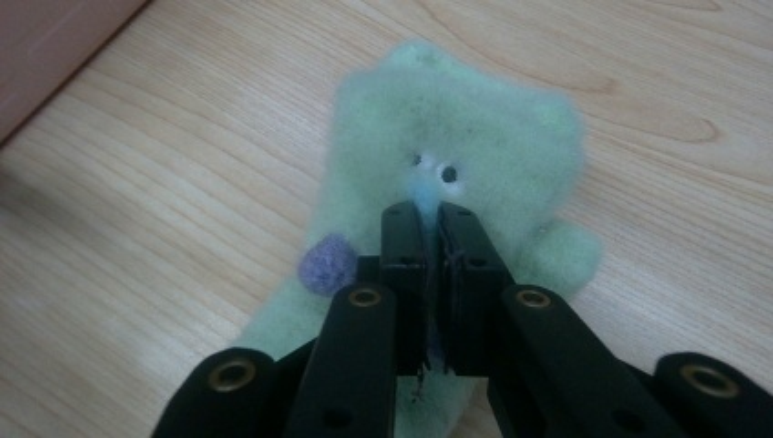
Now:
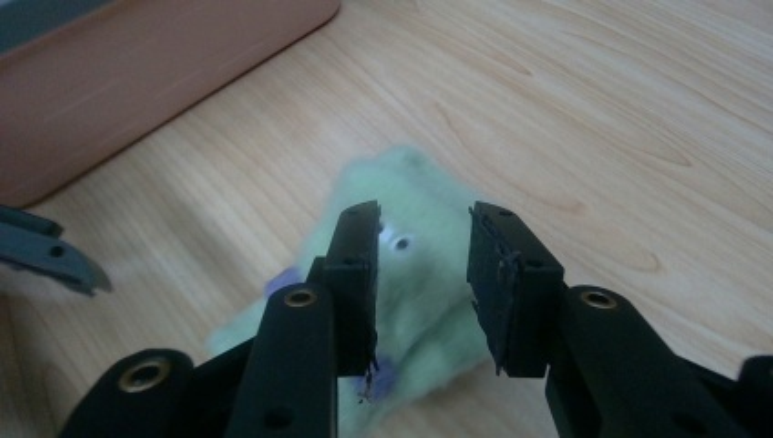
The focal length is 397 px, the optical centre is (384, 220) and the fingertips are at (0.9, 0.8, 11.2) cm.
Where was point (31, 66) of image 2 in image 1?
out of view
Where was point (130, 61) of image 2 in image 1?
out of view
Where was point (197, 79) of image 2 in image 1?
[82, 18]
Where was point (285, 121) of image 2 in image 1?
[224, 53]
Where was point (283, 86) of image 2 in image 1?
[207, 11]
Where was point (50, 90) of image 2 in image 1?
out of view
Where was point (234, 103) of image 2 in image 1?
[146, 45]
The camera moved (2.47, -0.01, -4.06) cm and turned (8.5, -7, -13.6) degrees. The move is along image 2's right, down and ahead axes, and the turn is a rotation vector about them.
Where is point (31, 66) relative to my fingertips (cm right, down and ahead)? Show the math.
Match in image 1: out of view, so can't triangulate
Estimated depth: about 16.4 cm
Right of the camera = (x - centre x) * depth / focal length = (31 - 384) * 16.4 / 397 = -14.6 cm
Down from the camera = (y - centre y) * depth / focal length = (66 - 220) * 16.4 / 397 = -6.4 cm
Offset = (right, down, depth) - fingertips = (-14.6, -6.4, 16.4) - (0.9, 0.8, 11.2) = (-15.5, -7.2, 5.2) cm
Would the fingertips close on that exact spot? no
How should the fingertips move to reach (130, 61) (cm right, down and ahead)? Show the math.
Match in image 1: out of view, so can't triangulate
Estimated depth: about 19.0 cm
Right of the camera: about -12.3 cm
Down from the camera: about -7.7 cm
Offset = (right, down, depth) - fingertips = (-12.3, -7.7, 19.0) - (0.9, 0.8, 11.2) = (-13.2, -8.5, 7.8) cm
Would the fingertips close on that exact spot? no
